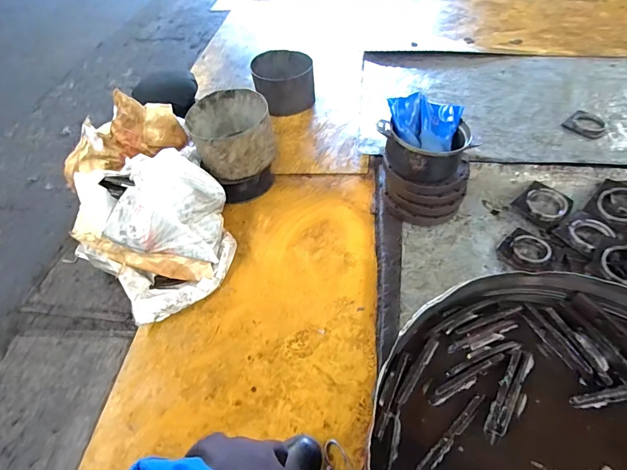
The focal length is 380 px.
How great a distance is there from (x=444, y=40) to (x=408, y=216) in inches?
54.61

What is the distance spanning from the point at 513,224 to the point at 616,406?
76.5 centimetres

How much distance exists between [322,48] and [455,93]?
83.6 cm

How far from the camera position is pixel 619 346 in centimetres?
58.9

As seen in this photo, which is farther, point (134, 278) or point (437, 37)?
point (437, 37)

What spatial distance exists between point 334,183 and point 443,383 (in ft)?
3.195

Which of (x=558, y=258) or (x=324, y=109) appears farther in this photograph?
(x=324, y=109)

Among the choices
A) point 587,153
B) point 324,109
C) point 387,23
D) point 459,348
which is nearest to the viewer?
point 459,348

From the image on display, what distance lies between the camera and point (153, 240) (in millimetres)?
1116

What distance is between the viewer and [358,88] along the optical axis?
6.107 ft

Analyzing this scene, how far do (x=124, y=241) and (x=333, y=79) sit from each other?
1.343 meters

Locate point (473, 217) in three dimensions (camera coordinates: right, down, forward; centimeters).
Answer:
(52.9, -5.8, 126.3)

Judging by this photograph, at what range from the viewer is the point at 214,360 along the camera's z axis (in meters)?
1.015

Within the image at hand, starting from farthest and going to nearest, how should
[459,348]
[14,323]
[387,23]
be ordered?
[387,23] → [14,323] → [459,348]

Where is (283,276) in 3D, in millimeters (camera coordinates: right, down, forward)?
(-92, 129, 1177)

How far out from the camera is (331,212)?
1.351m

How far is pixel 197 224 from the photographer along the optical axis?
119.4cm

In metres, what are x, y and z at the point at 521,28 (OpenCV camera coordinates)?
(1.152, -1.149, 2.123)

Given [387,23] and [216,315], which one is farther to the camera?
[387,23]

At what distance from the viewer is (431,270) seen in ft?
3.693

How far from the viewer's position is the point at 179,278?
116.5 centimetres

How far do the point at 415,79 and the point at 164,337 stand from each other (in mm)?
1619

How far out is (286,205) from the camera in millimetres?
1394
